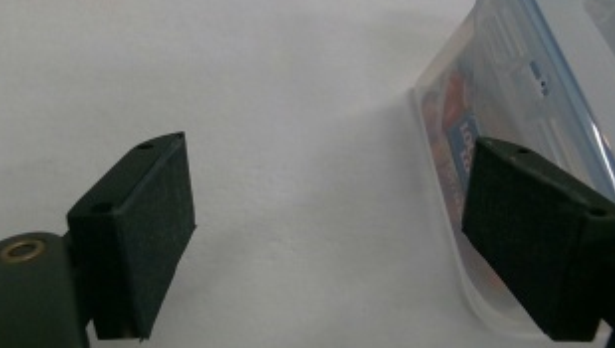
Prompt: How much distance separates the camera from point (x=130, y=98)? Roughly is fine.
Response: Maybe 0.15 meters.

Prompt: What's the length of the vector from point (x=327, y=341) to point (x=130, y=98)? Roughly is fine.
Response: Looks like 0.11 meters.

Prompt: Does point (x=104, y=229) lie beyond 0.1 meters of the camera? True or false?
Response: False.

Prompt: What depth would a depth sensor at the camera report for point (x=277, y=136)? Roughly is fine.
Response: About 0.16 meters from the camera.

